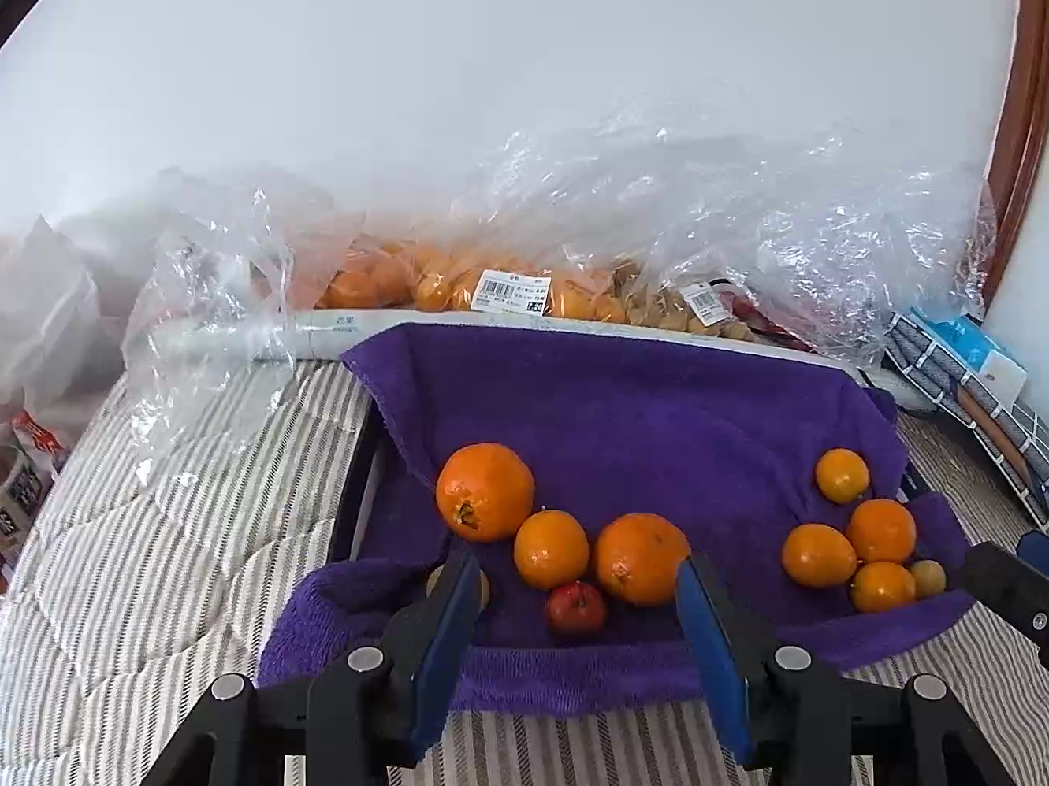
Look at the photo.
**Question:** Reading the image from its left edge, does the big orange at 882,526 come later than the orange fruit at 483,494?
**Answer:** Yes.

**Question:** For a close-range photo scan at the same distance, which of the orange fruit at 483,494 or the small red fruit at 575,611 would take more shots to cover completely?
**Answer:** The orange fruit.

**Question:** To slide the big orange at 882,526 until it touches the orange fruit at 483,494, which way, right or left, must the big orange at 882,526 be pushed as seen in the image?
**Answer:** Left.

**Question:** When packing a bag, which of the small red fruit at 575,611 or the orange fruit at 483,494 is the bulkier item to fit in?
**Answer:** The orange fruit.

